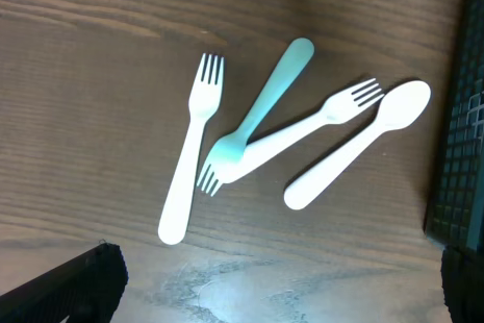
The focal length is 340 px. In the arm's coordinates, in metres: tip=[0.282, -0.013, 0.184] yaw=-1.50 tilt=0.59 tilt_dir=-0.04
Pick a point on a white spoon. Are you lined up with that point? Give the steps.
White spoon: pixel (405, 101)
Spot straight below the gripper: (260, 211)
Gap right in the image ~ 0.127 m
Gap up in the image ~ 0.097 m
Image right, in the arm's axes = (cos(yaw), sin(yaw)) = (cos(-1.50), sin(-1.50)) = (0.071, -0.997)
Image up, in the arm's axes = (-sin(yaw), cos(yaw)) = (0.997, 0.071)
Move = gap right * image right + gap up * image up = 0.127 * (0.071, -0.997) + 0.097 * (0.997, 0.071) = (0.106, -0.120) m
Goal = tip + move = (0.282, -0.013) + (0.106, -0.120) = (0.388, -0.133) m
Length of the move = sqrt(0.106**2 + (-0.120)**2) = 0.160 m
Lined up (within 0.02 m)? 0.160 >= 0.02, so no
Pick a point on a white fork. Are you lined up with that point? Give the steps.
White fork: pixel (208, 83)
Spot straight below the gripper: (260, 211)
Gap right in the image ~ -0.047 m
Gap up in the image ~ 0.110 m
Image right, in the arm's axes = (cos(yaw), sin(yaw)) = (cos(-1.50), sin(-1.50)) = (0.071, -0.997)
Image up, in the arm's axes = (-sin(yaw), cos(yaw)) = (0.997, 0.071)
Move = gap right * image right + gap up * image up = -0.047 * (0.071, -0.997) + 0.110 * (0.997, 0.071) = (0.106, 0.055) m
Goal = tip + move = (0.282, -0.013) + (0.106, 0.055) = (0.388, 0.042) m
Length of the move = sqrt(0.106**2 + 0.055**2) = 0.119 m
Lined up (within 0.02 m)? 0.119 >= 0.02, so no
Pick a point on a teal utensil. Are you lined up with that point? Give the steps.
Teal utensil: pixel (225, 156)
Spot straight below the gripper: (260, 211)
Gap right in the image ~ -0.031 m
Gap up in the image ~ 0.045 m
Image right, in the arm's axes = (cos(yaw), sin(yaw)) = (cos(-1.50), sin(-1.50)) = (0.071, -0.997)
Image up, in the arm's axes = (-sin(yaw), cos(yaw)) = (0.997, 0.071)
Move = gap right * image right + gap up * image up = -0.031 * (0.071, -0.997) + 0.045 * (0.997, 0.071) = (0.043, 0.034) m
Goal = tip + move = (0.282, -0.013) + (0.043, 0.034) = (0.325, 0.021) m
Length of the move = sqrt(0.043**2 + 0.034**2) = 0.055 m
Lined up (within 0.02 m)? 0.055 >= 0.02, so no
